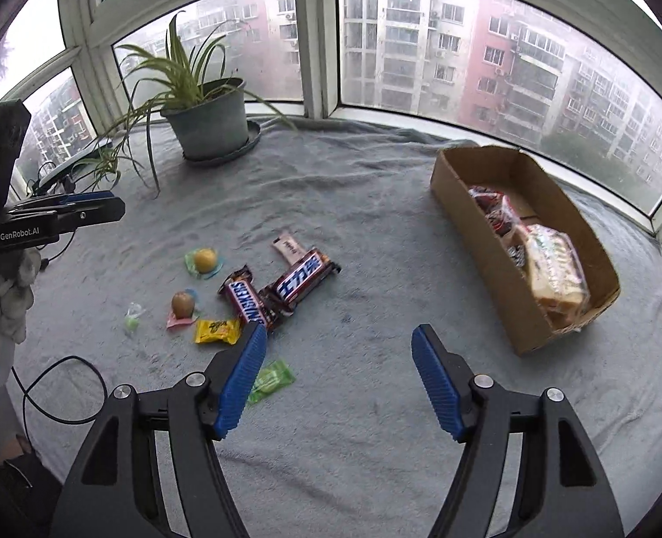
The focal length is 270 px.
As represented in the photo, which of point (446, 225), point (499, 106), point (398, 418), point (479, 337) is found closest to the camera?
point (398, 418)

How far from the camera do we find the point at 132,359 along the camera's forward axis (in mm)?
215

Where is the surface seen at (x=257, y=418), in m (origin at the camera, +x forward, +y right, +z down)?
(0.191, -0.061, 0.124)

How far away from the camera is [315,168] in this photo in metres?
0.363

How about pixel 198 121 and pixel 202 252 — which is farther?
pixel 198 121

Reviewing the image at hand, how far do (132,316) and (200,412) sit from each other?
262 mm

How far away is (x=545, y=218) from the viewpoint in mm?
284

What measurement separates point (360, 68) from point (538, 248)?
402 millimetres

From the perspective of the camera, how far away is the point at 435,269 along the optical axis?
0.264 meters

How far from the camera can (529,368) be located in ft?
0.641

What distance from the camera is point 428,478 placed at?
155 millimetres

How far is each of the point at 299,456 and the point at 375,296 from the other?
0.525 feet

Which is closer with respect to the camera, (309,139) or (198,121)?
(198,121)

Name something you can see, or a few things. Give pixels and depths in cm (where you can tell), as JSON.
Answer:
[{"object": "cardboard box", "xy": [474, 234], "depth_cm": 24.9}, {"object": "black cable", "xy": [73, 422]}, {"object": "pink packet", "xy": [287, 247], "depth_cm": 28.2}, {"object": "blanket", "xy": [379, 201], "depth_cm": 32.1}, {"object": "green candy", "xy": [270, 382], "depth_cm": 20.7}, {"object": "yellow candy", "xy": [215, 331], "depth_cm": 22.5}]

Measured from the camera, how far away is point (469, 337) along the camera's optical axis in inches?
8.71

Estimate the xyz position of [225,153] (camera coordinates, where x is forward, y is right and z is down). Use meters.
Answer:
(0.380, -0.173, -0.185)

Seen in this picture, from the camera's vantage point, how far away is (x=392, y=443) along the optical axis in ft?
0.577

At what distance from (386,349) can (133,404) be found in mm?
199
